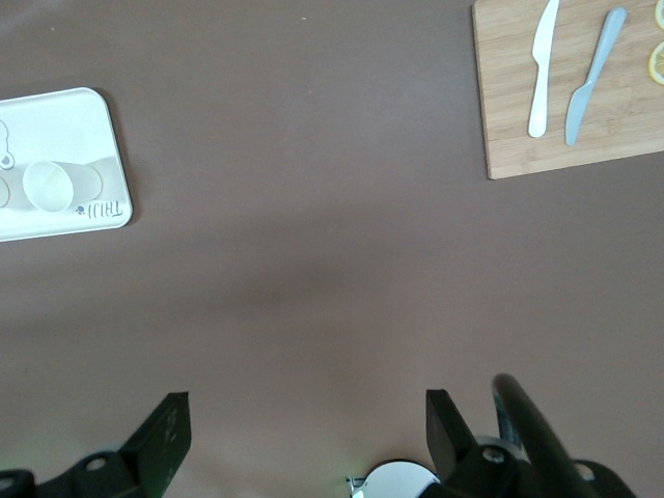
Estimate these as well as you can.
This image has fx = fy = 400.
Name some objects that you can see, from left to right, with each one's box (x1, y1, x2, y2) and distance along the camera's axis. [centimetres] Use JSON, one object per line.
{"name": "white tray", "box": [0, 88, 132, 242], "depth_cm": 63.3}
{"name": "white cup", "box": [23, 161, 103, 213], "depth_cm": 60.3}
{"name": "wooden cutting board", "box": [473, 0, 664, 178], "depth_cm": 54.5}
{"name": "white knife", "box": [528, 0, 559, 138], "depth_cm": 53.0}
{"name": "light blue knife", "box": [565, 7, 627, 146], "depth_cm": 51.4}

